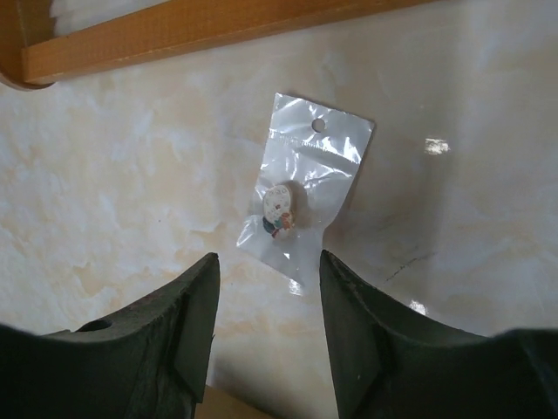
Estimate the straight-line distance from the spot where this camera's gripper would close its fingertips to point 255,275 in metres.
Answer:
0.04

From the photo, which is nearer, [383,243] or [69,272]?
[383,243]

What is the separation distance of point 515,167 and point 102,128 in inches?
8.86

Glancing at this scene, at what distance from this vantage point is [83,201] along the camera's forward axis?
0.825 ft

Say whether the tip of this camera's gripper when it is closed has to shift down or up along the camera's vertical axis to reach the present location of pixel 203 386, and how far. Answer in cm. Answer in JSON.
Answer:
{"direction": "down", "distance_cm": 3.7}

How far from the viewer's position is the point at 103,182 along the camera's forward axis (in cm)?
23.3

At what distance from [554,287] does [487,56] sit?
82 mm

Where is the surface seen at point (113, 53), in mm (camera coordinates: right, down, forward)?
(-80, -76, 163)

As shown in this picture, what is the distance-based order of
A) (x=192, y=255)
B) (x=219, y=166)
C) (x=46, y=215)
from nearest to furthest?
(x=219, y=166) < (x=192, y=255) < (x=46, y=215)

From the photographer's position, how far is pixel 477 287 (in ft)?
0.42

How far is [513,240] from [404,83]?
6.8 centimetres

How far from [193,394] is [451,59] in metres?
0.14

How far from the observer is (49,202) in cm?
27.8

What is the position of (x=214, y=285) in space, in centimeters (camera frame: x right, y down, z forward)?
(-2.5, 2.7, 13.0)

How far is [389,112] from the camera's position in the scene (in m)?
0.13

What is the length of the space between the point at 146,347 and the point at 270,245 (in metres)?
0.11

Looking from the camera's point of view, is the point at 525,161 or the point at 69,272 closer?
the point at 525,161

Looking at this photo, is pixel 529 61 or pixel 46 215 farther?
pixel 46 215

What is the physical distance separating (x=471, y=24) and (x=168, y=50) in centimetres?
11.7

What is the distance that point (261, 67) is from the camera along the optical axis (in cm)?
15.2

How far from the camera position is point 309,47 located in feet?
0.46

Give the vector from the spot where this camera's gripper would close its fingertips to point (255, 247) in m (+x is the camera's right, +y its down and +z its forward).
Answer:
(-0.009, -0.002, 0.030)

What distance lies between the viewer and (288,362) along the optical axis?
187mm

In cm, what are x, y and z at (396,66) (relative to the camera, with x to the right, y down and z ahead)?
(4.3, -5.4, 12.5)

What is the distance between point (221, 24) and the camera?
13.0 centimetres

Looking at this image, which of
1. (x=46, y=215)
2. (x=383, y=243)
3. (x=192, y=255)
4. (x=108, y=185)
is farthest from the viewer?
(x=46, y=215)

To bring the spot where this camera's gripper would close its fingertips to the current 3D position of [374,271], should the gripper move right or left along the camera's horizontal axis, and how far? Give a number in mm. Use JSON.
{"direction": "right", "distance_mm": 45}
